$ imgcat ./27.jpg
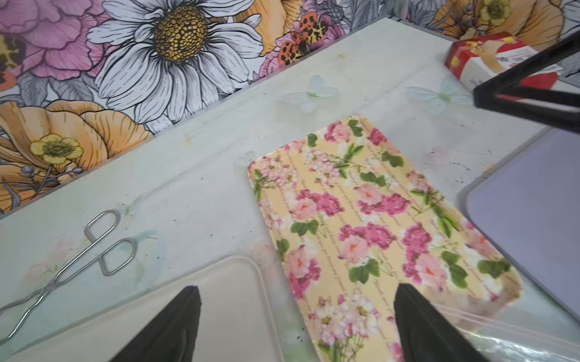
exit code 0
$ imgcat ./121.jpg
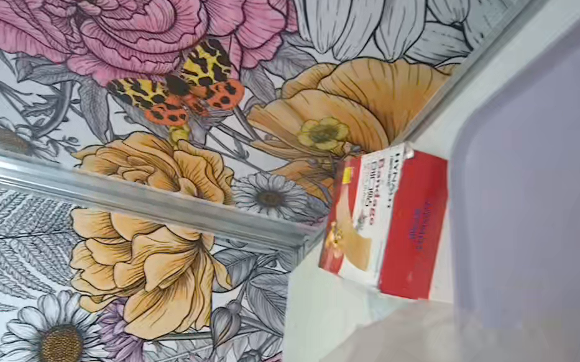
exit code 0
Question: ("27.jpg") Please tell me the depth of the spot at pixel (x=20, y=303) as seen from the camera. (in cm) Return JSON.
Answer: {"estimate_cm": 33.5}

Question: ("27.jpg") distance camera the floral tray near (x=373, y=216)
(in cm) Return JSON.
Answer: {"estimate_cm": 31.4}

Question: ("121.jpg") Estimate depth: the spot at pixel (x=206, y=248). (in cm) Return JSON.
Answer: {"estimate_cm": 69.0}

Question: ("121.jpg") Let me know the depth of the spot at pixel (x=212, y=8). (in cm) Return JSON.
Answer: {"estimate_cm": 41.5}

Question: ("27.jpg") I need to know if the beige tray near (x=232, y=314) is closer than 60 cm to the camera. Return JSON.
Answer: {"estimate": true}

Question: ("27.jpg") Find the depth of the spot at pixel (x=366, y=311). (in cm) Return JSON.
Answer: {"estimate_cm": 26.1}

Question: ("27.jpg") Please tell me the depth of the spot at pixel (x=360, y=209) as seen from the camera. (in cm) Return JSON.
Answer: {"estimate_cm": 32.1}

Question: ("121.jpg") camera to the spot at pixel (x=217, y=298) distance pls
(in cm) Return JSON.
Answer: {"estimate_cm": 65.3}

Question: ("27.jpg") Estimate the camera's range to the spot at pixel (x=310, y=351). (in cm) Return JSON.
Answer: {"estimate_cm": 25.4}

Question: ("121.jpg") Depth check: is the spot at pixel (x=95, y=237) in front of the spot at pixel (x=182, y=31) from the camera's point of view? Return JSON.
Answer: {"estimate": false}

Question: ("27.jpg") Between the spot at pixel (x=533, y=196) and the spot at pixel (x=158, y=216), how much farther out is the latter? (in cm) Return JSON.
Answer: {"estimate_cm": 8.5}

